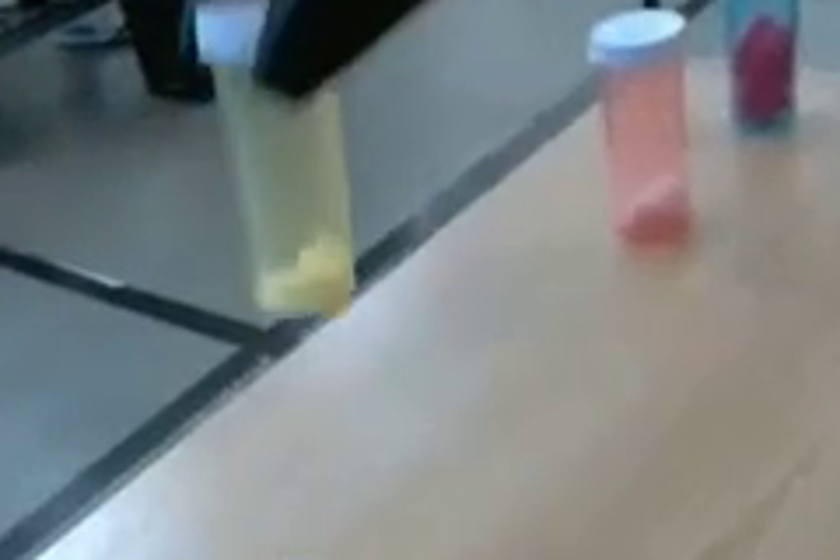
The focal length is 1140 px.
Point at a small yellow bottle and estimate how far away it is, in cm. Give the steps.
Position in the image: (281, 134)
Opposite edges: (232, 163), (342, 139)
Size in the image = sqrt((342 - 232)**2 + (163 - 139)**2) = 113 px
Physical size ~ 2.2 cm
Depth = focal length * physical size / size in the image = 1140 * 2.2 / 113 = 22.2 cm
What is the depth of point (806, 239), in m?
0.33
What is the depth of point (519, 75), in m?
3.02
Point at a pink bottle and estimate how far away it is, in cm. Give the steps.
Position in the image: (638, 36)
Opposite edges: (635, 12), (644, 246)
Size in the image = sqrt((644 - 635)**2 + (246 - 12)**2) = 234 px
Physical size ~ 6.6 cm
Depth = focal length * physical size / size in the image = 1140 * 6.6 / 234 = 32.2 cm
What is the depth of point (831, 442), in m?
0.26
